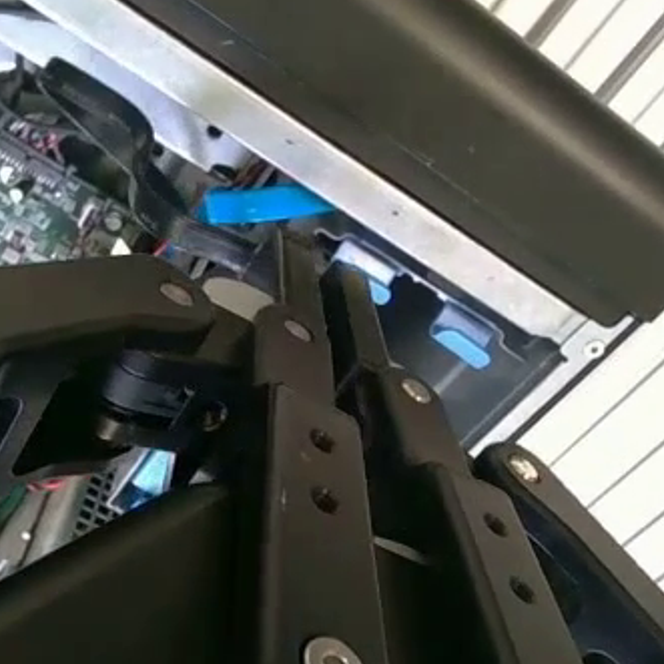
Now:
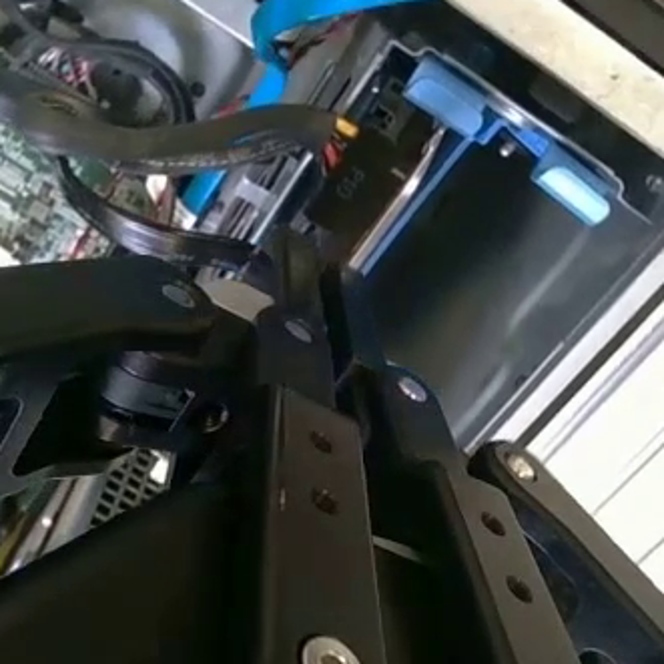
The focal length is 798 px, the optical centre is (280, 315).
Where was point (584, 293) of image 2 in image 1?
[473, 407]
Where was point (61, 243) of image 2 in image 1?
hidden
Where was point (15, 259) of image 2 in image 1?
out of view
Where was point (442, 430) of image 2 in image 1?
on the gripper
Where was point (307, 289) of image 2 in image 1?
on the gripper
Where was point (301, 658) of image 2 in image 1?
on the gripper
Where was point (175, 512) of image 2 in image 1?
on the gripper
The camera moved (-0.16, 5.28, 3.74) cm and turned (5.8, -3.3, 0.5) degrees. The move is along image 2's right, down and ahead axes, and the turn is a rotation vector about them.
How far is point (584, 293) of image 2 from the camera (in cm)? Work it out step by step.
Match in image 1: (473, 407)
Lens distortion: small
Corrected for the turn = (473, 407) rotated by (-5.8, 3.3, -0.5) degrees = (527, 490)
Parallax in y = 490 - 293 = 197 px
Pixels from centre = 490 - 315 = 175 px
Depth = (focal length × move down - pixels from centre × move ahead) / parallax = (798 × 5.28 - 175 × 3.74) / 197 = (4213.44 - 654.5) / 197 = 3558.94 / 197 = 18.1 cm
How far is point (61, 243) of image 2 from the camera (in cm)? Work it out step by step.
Match in image 1: hidden, so can't triangulate
Depth by eye ≈ 32.4 cm
